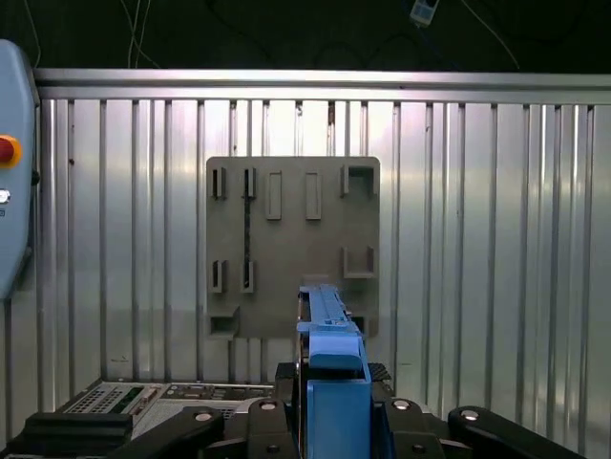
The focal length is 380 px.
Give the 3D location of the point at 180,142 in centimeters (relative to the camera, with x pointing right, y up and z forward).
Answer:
(-15.0, 11.3, 46.0)

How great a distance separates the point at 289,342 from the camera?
461 mm

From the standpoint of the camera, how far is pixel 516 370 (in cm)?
46.4

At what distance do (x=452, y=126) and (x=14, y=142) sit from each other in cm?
50.2

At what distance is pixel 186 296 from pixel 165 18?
3.869 feet

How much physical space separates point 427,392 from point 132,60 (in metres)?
1.34

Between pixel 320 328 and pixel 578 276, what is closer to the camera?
pixel 320 328

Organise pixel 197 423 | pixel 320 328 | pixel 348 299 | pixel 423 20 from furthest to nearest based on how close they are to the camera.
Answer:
1. pixel 423 20
2. pixel 348 299
3. pixel 320 328
4. pixel 197 423

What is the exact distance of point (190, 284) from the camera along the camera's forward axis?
0.46 m

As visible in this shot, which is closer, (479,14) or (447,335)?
(447,335)

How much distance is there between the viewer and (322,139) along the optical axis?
18.07 inches

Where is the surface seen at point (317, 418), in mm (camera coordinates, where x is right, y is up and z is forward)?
(4, -61, 125)

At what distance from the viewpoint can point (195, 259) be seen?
46.1cm

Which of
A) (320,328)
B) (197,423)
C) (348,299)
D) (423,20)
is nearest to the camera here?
(197,423)

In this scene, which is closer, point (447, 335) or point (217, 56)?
point (447, 335)

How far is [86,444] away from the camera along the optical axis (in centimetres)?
31.2

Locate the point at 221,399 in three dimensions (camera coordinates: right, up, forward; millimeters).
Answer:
(-90, -181, 416)

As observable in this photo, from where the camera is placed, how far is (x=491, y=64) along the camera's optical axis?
1253mm

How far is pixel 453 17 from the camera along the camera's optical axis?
4.105 ft

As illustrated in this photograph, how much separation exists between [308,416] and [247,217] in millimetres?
337

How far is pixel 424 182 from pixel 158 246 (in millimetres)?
334

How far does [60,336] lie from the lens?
46.5cm
